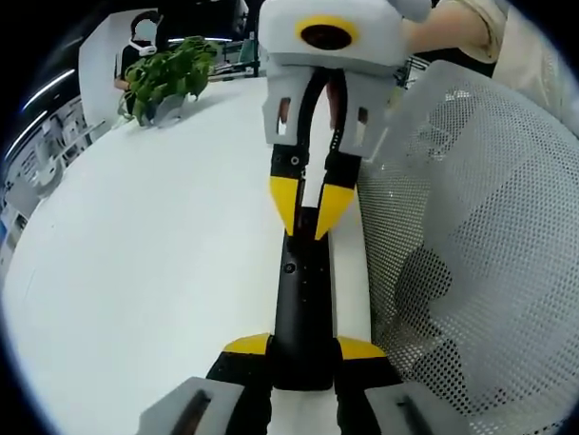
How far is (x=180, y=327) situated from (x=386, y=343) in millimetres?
160

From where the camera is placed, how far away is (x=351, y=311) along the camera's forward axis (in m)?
0.132

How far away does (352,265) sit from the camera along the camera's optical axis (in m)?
0.161

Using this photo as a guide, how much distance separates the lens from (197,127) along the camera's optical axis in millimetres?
408

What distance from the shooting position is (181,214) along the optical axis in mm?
204

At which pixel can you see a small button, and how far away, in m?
(288, 269), 0.146 m

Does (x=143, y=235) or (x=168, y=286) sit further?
(x=143, y=235)

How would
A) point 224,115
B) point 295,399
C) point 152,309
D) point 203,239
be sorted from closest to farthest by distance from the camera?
point 295,399
point 152,309
point 203,239
point 224,115

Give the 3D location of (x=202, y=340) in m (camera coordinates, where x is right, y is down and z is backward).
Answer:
(-0.065, 0.086, -0.116)

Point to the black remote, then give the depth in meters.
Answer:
(303, 306), 0.126 meters

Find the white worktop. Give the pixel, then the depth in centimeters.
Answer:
(143, 276), 14.8 centimeters

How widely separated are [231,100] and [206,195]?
0.539 meters

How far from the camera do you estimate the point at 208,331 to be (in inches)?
4.75

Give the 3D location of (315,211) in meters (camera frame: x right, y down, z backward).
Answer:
(0.023, -0.005, -0.181)

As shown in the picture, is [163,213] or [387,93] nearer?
[387,93]

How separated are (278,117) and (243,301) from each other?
0.133 metres

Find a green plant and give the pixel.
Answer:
[167, 72]

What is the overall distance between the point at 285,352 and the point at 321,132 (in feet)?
1.204

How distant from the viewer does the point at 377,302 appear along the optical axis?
145mm

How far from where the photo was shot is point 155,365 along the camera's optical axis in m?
0.095

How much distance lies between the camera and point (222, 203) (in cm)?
21.6
